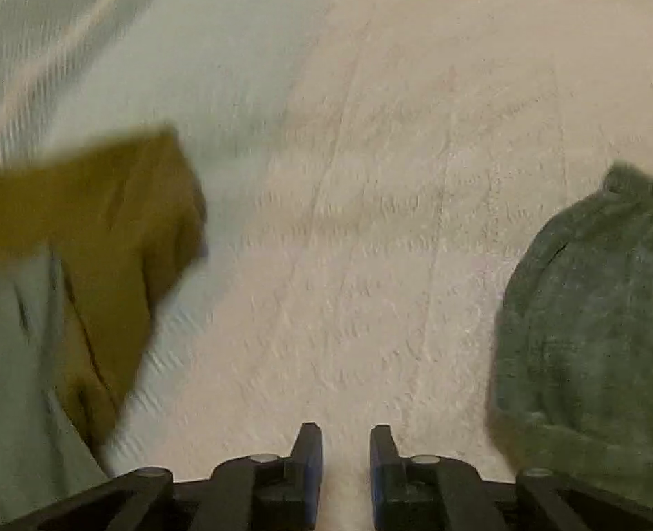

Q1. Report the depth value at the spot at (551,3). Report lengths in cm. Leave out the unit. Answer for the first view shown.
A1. 35.1

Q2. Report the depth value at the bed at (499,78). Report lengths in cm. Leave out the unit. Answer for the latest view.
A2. 30.2

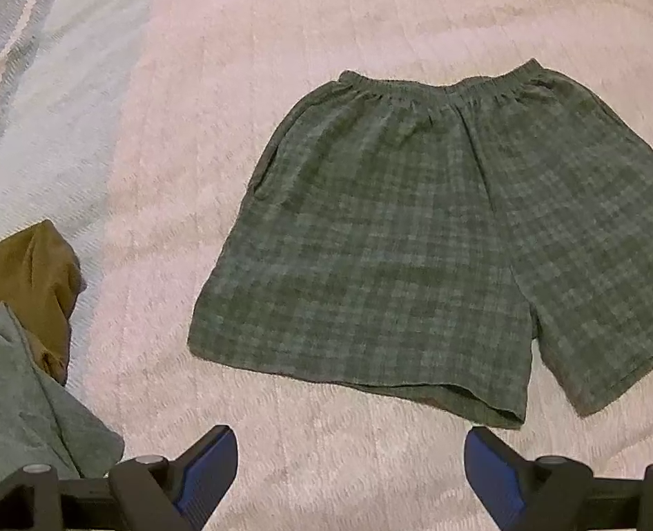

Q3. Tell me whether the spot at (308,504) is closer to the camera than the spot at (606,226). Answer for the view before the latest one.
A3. Yes.

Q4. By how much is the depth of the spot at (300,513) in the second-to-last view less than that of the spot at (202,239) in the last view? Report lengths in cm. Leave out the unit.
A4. 38.3

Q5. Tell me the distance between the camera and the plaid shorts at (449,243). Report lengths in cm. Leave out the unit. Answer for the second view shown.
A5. 45.0

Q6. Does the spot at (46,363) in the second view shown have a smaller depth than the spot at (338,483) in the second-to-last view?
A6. No.

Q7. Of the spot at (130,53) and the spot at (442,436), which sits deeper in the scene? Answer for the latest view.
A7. spot at (130,53)

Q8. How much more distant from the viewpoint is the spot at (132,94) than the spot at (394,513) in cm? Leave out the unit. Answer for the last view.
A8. 26.5

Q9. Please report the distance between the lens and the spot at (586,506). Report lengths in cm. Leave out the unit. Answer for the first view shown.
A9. 7.8

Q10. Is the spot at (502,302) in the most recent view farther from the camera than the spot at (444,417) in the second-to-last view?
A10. Yes.

